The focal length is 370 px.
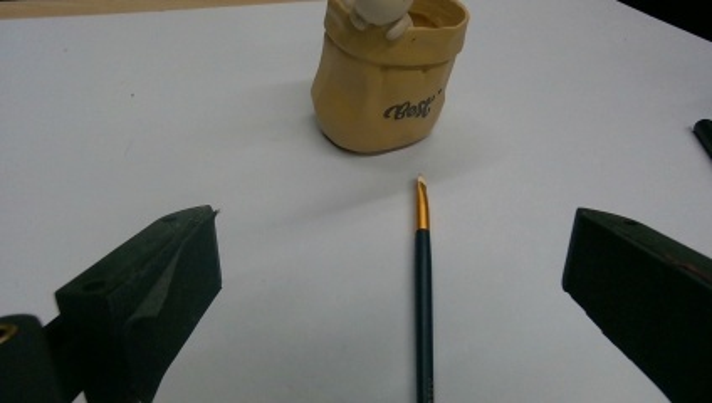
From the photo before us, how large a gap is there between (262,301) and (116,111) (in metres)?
0.165

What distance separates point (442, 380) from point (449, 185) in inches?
4.38

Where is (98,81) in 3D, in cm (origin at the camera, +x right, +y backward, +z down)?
(-17.6, -24.6, -8.2)

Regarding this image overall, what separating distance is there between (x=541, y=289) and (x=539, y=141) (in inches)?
4.99

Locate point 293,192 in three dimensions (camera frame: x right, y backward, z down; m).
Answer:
(-0.034, -0.198, -0.005)

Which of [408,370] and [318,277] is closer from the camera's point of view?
[408,370]

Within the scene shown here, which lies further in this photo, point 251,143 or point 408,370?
point 251,143

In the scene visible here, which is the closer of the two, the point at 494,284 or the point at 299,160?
the point at 494,284

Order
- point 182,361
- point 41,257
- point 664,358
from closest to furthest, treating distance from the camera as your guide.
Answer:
point 664,358 → point 182,361 → point 41,257

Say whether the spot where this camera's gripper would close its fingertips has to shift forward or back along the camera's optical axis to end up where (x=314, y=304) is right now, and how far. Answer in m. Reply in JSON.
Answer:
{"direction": "forward", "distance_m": 0.042}

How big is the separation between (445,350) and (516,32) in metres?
0.373

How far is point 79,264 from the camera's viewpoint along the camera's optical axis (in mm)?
154

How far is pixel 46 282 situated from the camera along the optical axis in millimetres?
147

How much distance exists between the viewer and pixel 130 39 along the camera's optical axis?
28.9 cm

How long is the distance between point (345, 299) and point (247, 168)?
0.096 metres

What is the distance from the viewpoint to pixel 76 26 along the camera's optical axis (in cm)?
29.4

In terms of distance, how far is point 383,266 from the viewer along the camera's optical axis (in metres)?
0.173

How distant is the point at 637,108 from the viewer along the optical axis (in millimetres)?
311

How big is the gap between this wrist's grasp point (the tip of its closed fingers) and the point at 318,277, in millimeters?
63

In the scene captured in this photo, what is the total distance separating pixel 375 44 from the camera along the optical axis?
0.176 m

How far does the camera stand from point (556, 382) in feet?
0.478

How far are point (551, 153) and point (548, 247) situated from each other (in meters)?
0.088

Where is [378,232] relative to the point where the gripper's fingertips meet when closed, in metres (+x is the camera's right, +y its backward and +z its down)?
(0.002, -0.073, 0.008)

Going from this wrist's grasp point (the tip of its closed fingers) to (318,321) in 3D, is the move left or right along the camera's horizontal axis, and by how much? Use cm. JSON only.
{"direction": "left", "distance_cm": 2.5}

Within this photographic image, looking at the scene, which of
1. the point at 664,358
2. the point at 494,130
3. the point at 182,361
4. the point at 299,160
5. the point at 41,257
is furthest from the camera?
the point at 494,130

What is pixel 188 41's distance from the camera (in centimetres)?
29.7

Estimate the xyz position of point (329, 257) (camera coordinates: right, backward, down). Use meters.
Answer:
(-0.013, -0.173, 0.026)
